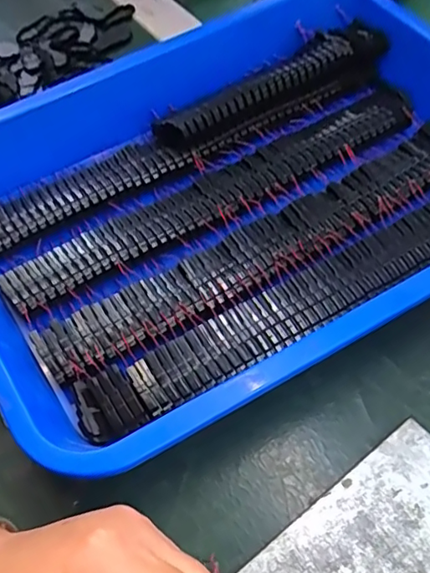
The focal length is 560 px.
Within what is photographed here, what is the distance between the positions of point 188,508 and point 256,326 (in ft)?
0.35

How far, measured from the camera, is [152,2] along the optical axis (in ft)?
1.79

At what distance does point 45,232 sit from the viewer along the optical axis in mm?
373

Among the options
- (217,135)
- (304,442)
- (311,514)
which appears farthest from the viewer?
(217,135)

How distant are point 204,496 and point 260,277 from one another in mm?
133

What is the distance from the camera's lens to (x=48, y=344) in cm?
31.8

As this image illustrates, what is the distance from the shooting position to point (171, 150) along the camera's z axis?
400 mm

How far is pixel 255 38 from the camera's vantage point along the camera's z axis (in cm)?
45.7

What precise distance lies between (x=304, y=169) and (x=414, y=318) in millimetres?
123

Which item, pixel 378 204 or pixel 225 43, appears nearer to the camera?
pixel 378 204

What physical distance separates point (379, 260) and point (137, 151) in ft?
0.59

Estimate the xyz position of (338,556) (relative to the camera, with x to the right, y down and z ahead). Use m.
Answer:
(0.059, 0.129, 0.249)

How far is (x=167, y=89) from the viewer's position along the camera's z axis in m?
0.45

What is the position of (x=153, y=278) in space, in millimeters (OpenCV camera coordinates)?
(-37, -2, 342)

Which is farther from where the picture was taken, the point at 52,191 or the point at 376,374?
the point at 52,191

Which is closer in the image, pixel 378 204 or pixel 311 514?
pixel 311 514

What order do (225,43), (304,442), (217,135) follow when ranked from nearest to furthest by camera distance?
(304,442) → (217,135) → (225,43)

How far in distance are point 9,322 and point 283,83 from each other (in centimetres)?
24.4

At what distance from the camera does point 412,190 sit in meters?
0.38

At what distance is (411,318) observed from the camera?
13.30 inches

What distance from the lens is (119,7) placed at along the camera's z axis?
542 mm

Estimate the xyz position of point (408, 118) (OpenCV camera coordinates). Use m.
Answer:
(0.133, -0.111, 0.424)

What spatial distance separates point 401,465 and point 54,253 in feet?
0.79
